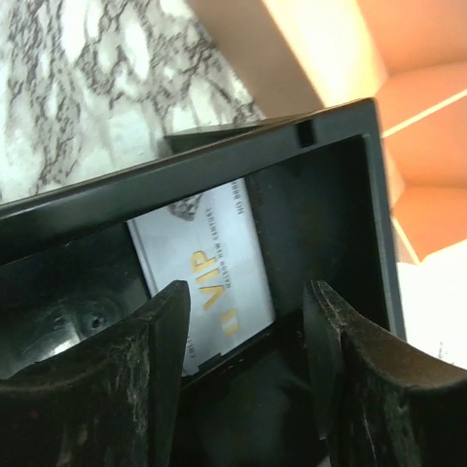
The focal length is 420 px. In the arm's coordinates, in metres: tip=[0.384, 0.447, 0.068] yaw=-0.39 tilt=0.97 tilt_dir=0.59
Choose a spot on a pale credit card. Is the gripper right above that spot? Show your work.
Pale credit card: at (196, 237)
Going straight down, the gripper lands at: (188, 269)
Gap right in the image ≈ 0.004 m
Gap up in the image ≈ 0.014 m
Image right, in the arm's axes = (cos(yaw), sin(yaw)) = (cos(-0.39), sin(-0.39)) = (0.925, -0.380)
Image up, in the arm's axes = (-sin(yaw), cos(yaw)) = (0.380, 0.925)
Move = gap right × image right + gap up × image up = 0.004 × (0.925, -0.380) + 0.014 × (0.380, 0.925) = (0.009, 0.011) m
New position = tip + move = (0.384, 0.447) + (0.009, 0.011) = (0.393, 0.458) m
Length of the move = √(0.009² + 0.011²) = 0.014 m
Lined up (within 0.02 m)? 0.014 < 0.02, so yes
